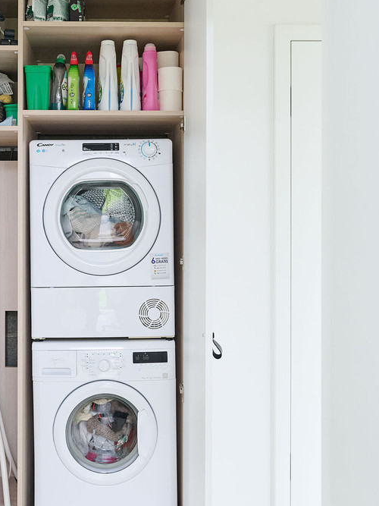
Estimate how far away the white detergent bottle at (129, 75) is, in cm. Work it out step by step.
Edge pixels: (130, 39), (130, 110)
True span ≈ 28.9 cm
Span in the image = 110 - 39 = 71 px
Focal length ≈ 630 px
Depth = focal length · true span / span in the image = 630 · 28.9 / 71 = 256.4 cm
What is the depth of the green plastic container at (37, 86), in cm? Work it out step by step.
Edge pixels: (37, 64), (37, 109)
True span ≈ 18.5 cm
Span in the image = 109 - 64 = 45 px
Depth = focal length · true span / span in the image = 630 · 18.5 / 45 = 259.0 cm
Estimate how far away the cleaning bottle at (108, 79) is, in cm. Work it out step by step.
Edge pixels: (108, 39), (108, 110)
True span ≈ 28.9 cm
Span in the image = 110 - 39 = 71 px
Depth = focal length · true span / span in the image = 630 · 28.9 / 71 = 256.4 cm
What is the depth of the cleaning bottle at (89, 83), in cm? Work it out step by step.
Edge pixels: (88, 50), (88, 109)
True span ≈ 24.3 cm
Span in the image = 109 - 50 = 59 px
Depth = focal length · true span / span in the image = 630 · 24.3 / 59 = 259.5 cm
